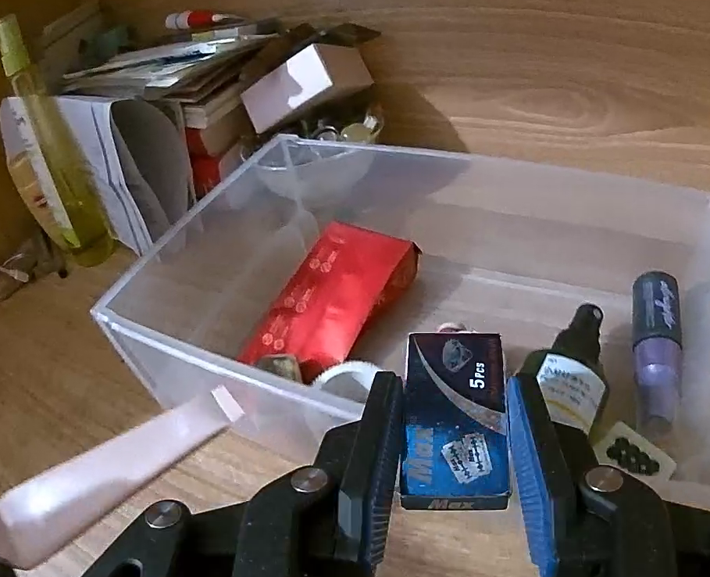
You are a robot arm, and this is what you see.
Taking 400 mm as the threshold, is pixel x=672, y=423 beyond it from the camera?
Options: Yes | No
No
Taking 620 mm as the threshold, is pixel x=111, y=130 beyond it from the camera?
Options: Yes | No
No
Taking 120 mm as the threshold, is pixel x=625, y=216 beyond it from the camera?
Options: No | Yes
Yes
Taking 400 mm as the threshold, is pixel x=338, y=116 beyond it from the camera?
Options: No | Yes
No
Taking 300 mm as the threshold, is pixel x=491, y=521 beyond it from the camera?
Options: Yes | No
No
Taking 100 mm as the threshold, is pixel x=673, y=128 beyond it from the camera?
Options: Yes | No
Yes
